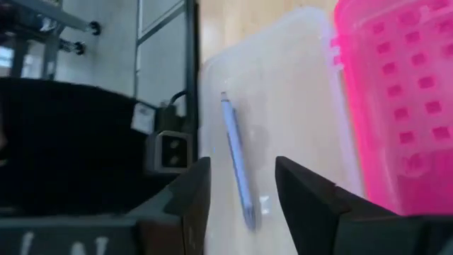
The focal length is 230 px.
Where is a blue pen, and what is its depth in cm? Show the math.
Position in the image: (237, 163)
Edges: (225, 92), (252, 230)
Apparent size = sqrt((252 - 225)^2 + (230 - 92)^2) = 141 px
Real size ≈ 14.9 cm
Depth = focal length * real size / apparent size = 230 * 14.9 / 141 = 24.3 cm
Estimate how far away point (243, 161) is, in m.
0.235
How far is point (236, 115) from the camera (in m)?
0.255
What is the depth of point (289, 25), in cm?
22.5
